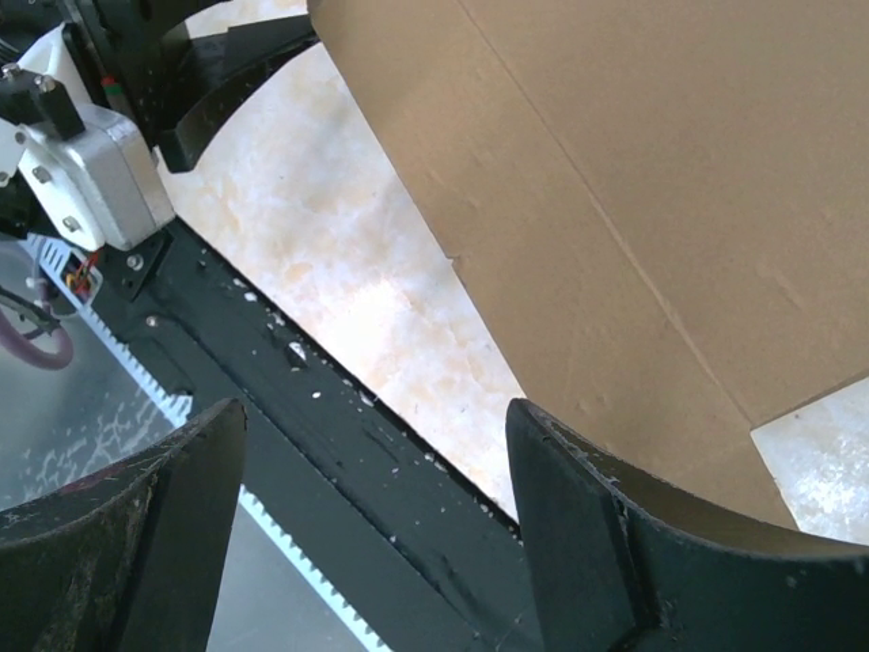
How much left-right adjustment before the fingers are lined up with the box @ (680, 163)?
10.8 cm right

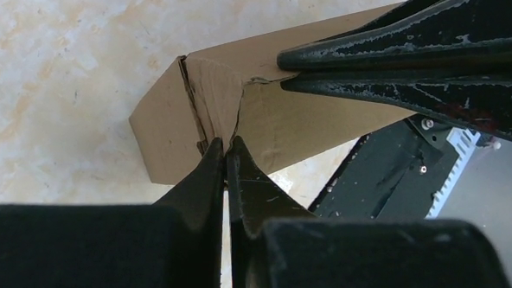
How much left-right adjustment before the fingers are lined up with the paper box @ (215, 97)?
0.5 cm left

